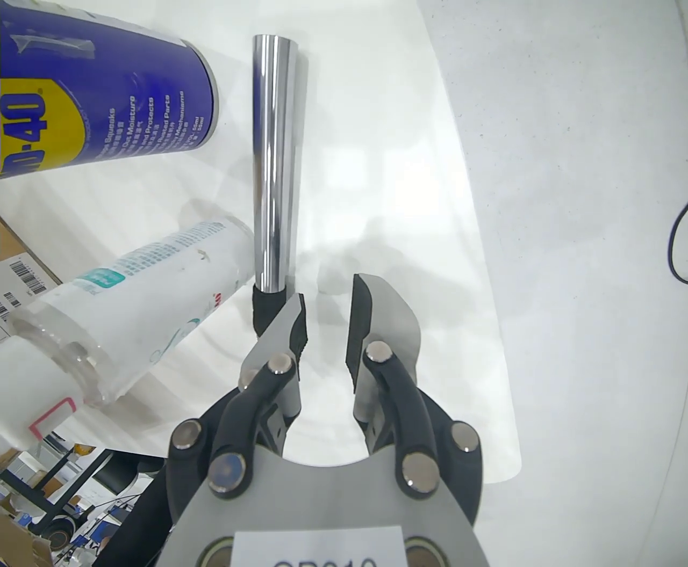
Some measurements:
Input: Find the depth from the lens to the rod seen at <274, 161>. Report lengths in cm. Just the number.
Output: 10.7
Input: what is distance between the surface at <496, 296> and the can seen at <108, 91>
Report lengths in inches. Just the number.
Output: 6.4
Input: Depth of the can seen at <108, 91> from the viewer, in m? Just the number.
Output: 0.069
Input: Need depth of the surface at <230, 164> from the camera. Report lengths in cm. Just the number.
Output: 12.2
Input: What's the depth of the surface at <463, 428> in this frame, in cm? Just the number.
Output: 6.7
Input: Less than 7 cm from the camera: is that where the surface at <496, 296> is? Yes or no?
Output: No.
